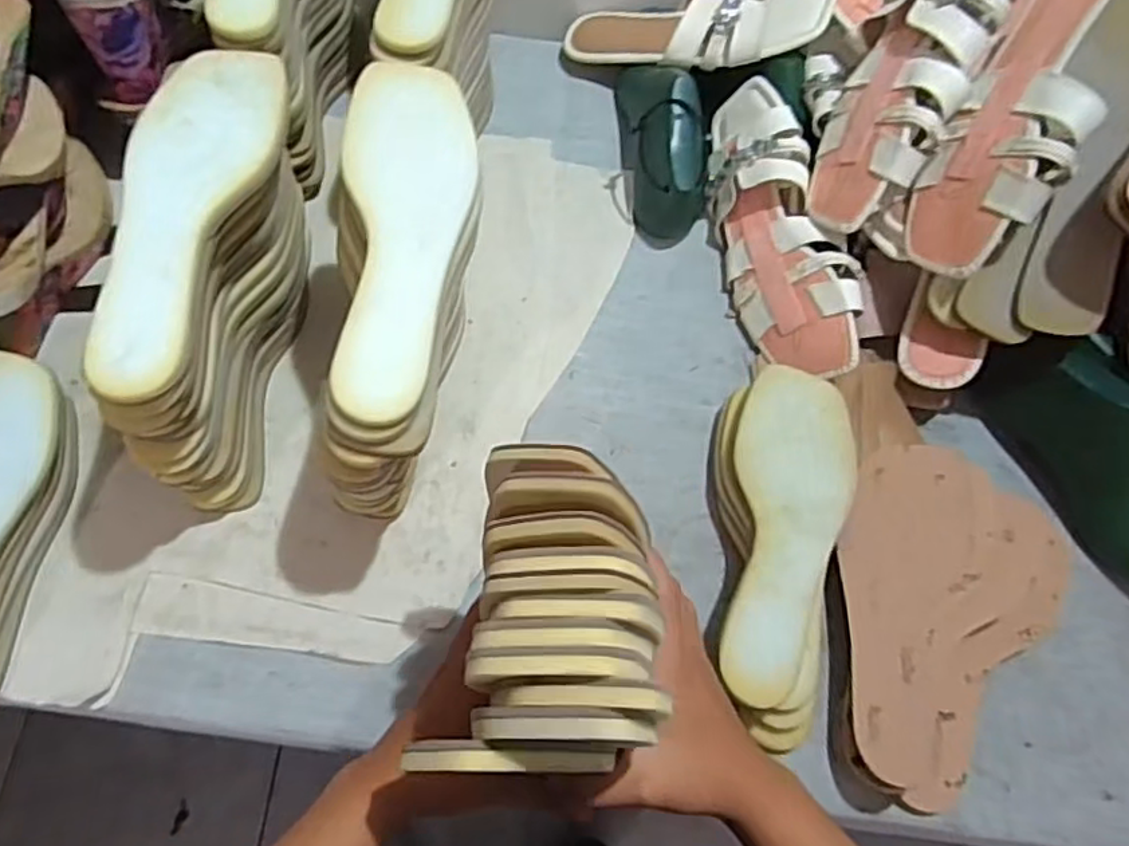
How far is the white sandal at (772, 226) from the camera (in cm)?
66.4
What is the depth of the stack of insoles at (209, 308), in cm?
53.4
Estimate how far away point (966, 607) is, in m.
0.526
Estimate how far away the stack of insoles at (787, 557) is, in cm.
55.7
